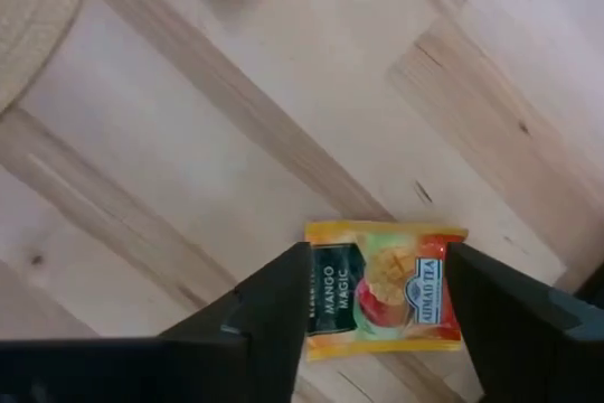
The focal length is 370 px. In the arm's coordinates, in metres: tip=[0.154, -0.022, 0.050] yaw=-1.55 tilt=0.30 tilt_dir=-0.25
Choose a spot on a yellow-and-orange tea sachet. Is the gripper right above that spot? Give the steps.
Yellow-and-orange tea sachet: pixel (385, 288)
Going straight down, the gripper lands at: (365, 231)
Offset right in the picture ≈ 0.009 m
Offset up in the picture ≈ -0.026 m
Picture right, in the arm's axes = (cos(yaw), sin(yaw)) = (cos(-1.55), sin(-1.55)) = (0.021, -1.000)
Picture up, in the arm's axes = (-sin(yaw), cos(yaw)) = (1.000, 0.021)
Move = offset right · picture right + offset up · picture up = 0.009 · (0.021, -1.000) + (-0.026) · (1.000, 0.021) = (-0.026, -0.010) m
New position = tip + move = (0.154, -0.022) + (-0.026, -0.010) = (0.128, -0.032) m
Length of the move = √((-0.026)² + (-0.010)²) = 0.028 m
Lined up (within 0.02 m)? 0.028 ≥ 0.02, so no
